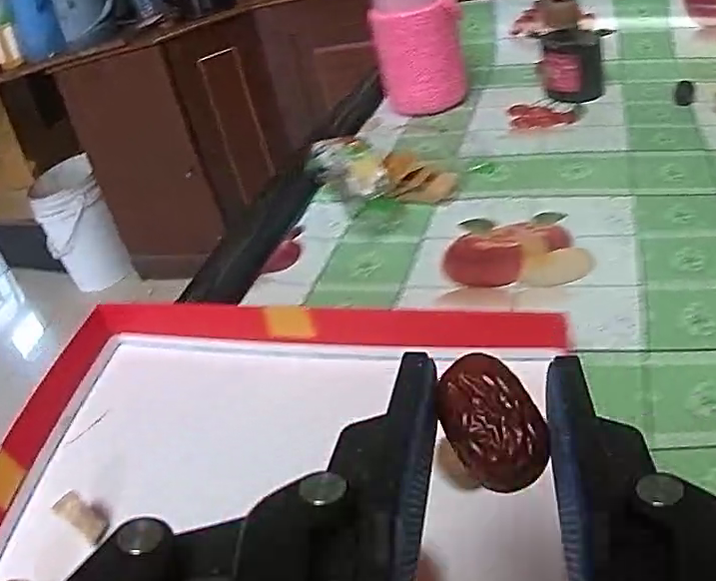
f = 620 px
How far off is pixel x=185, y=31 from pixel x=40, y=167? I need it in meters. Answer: Roughly 0.900 m.
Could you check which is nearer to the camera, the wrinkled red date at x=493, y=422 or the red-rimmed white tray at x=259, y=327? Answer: The wrinkled red date is in front.
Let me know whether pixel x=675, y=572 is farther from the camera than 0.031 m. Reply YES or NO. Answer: YES.
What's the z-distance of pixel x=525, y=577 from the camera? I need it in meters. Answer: Pixel x=525, y=577 sits about 0.200 m away.
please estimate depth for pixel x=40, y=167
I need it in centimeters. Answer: Its depth is about 189.9 cm.
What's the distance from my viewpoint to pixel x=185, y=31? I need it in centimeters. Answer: Roughly 134.9 cm from the viewpoint.
